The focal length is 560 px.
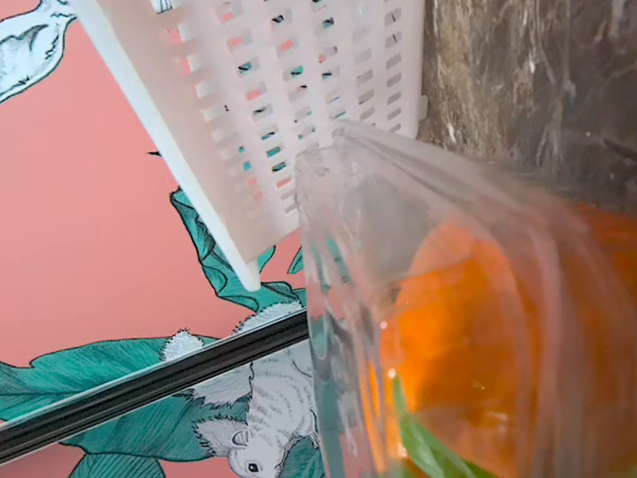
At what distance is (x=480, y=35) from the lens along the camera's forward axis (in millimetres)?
184

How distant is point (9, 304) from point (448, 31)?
619mm

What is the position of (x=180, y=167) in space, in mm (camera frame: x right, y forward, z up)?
(-39, 181, 20)

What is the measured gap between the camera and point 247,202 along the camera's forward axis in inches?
8.52

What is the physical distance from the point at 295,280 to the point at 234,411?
0.647ft

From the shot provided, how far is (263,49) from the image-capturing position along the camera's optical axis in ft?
0.56

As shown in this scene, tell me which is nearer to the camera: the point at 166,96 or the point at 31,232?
the point at 166,96

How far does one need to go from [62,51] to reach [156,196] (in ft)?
0.56

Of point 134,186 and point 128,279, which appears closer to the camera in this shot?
point 134,186

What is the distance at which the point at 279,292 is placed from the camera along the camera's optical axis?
0.81 m

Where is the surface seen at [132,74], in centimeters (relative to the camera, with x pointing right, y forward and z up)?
(-4.3, 14.7, 3.8)

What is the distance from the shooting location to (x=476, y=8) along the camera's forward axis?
0.18m

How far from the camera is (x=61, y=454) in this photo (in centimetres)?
85.6

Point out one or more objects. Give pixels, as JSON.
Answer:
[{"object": "orange", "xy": [552, 345]}]

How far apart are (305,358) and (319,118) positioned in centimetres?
68.3

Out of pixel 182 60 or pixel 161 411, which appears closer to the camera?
pixel 182 60

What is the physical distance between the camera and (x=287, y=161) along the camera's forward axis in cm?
21.3

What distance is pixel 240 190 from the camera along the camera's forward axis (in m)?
0.21
